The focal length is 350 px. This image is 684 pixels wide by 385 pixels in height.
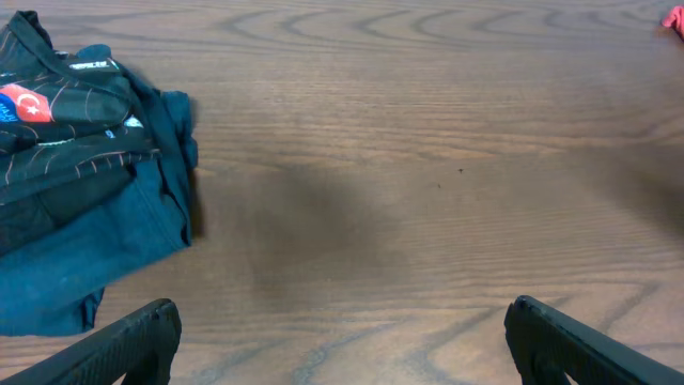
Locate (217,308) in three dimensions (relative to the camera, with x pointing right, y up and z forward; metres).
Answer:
(-0.121, -0.110, 0.329)

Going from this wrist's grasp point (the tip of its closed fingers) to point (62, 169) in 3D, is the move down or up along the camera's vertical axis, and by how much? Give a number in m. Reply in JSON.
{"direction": "up", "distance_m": 0.051}

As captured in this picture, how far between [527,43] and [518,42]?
15 mm

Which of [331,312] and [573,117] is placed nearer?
[331,312]

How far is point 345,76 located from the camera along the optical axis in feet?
1.57

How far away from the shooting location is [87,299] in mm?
311

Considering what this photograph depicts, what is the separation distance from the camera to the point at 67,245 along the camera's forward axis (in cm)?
27.5

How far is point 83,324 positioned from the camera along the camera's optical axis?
1.002 ft

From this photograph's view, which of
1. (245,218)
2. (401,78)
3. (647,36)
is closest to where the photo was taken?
(245,218)

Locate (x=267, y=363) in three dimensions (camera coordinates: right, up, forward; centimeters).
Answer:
(-6.9, -15.4, 31.3)

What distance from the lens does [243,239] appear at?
14.28 inches

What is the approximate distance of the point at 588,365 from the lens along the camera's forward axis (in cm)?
6.5

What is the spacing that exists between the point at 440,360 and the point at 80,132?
0.37 m

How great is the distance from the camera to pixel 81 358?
0.204 feet

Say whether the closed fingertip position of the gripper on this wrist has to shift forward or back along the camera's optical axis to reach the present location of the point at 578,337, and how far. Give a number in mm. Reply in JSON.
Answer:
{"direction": "back", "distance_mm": 27}

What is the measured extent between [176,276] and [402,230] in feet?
0.78

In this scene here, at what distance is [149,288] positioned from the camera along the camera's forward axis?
0.33 m

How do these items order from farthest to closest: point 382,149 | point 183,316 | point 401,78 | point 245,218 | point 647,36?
point 647,36 → point 401,78 → point 382,149 → point 245,218 → point 183,316

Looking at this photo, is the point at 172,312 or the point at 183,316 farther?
the point at 183,316

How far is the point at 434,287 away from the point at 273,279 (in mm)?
166

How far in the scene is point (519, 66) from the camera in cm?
52.3

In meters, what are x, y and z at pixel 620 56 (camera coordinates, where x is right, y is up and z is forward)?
(0.451, 0.224, 0.560)

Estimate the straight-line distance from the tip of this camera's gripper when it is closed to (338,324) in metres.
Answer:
0.26

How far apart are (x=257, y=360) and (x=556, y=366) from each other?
0.29 meters

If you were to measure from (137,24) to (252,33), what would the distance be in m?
0.16

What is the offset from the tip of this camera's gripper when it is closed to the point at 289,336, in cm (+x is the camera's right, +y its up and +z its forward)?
(-5.1, -10.0, 23.0)

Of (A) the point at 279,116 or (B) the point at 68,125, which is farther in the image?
(A) the point at 279,116
